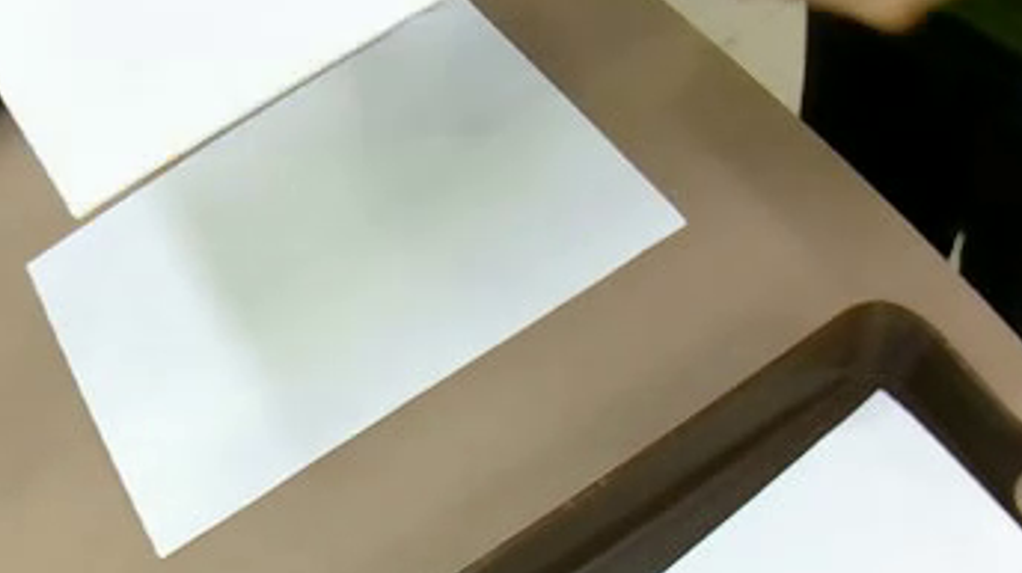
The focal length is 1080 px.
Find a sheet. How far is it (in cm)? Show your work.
Pixel: (426, 200)
Edges: (93, 411), (571, 106)
Size in the image = sqrt((571 - 93)^2 + (411 - 106)^2) = 567 px
Real size: about 29.3 cm
Depth = focal length * real size / size in the image = 1080 * 29.3 / 567 = 55.8 cm
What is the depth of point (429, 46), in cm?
57.8
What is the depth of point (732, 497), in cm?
42.6
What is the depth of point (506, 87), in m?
0.551
